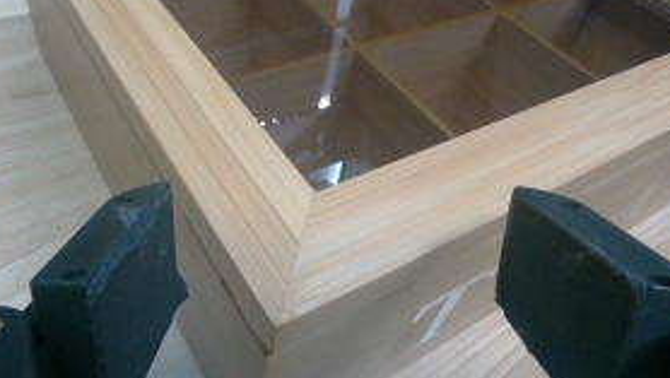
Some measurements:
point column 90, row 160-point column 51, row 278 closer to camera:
Point column 51, row 278
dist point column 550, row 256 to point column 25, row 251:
7.0 in
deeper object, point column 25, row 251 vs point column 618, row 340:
Point column 25, row 251
